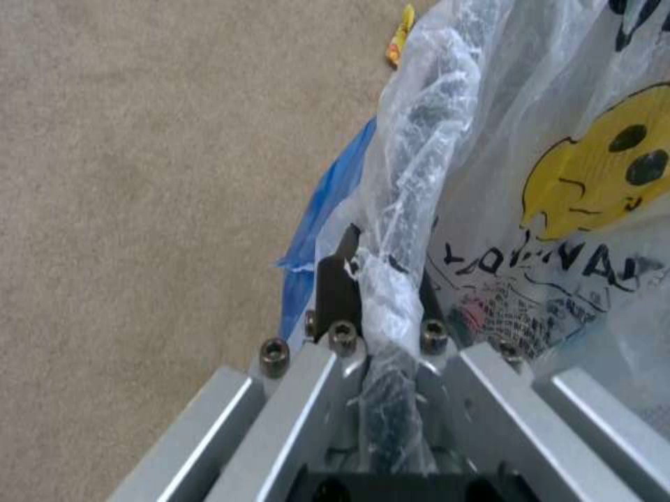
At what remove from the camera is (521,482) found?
68 millimetres

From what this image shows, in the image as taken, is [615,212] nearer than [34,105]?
Yes

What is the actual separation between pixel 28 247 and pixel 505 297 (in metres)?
0.463

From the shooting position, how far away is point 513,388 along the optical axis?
0.077 m

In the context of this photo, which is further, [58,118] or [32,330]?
[58,118]

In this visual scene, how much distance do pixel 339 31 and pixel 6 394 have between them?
549 mm

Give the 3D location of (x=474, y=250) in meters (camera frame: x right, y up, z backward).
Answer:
(0.094, 0.002, -0.229)

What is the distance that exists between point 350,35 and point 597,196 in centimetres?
47.0

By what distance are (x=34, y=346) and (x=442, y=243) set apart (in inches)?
15.23

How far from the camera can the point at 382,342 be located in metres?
0.094

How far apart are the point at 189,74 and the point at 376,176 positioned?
1.473 ft

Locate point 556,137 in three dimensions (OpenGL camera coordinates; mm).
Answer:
(113, 45, -172)

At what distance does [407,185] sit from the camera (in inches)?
3.95

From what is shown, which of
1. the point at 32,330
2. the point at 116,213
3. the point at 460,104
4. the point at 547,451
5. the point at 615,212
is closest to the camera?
the point at 547,451

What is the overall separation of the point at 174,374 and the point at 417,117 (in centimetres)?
33.5

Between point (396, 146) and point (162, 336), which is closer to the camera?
point (396, 146)

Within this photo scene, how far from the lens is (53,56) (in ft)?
1.404

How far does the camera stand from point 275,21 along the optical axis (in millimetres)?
535

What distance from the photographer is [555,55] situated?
14.4cm

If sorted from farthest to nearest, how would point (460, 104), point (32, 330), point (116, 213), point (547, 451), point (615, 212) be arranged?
1. point (116, 213)
2. point (32, 330)
3. point (615, 212)
4. point (460, 104)
5. point (547, 451)

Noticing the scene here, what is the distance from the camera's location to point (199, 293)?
38.1 cm

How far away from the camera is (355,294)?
0.370 ft

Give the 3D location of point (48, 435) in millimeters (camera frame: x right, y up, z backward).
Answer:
(-265, -126, -310)
